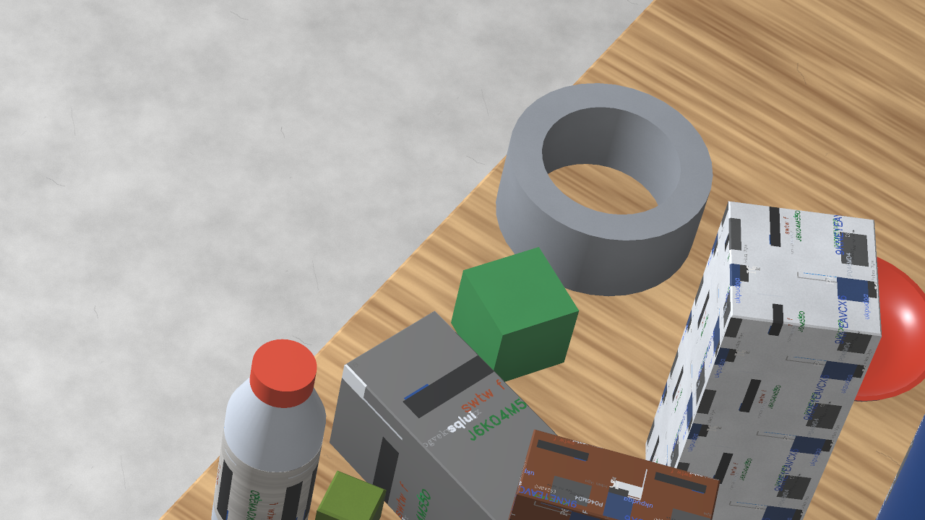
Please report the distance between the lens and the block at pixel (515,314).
~4.8 ft
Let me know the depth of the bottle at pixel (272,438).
~4.4 ft
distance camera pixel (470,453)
~4.5 ft
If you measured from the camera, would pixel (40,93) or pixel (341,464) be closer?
pixel (341,464)
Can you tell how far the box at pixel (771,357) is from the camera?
~4.3 ft
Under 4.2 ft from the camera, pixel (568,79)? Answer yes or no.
no
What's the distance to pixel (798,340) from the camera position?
~4.2 ft
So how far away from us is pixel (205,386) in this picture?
~8.1 ft
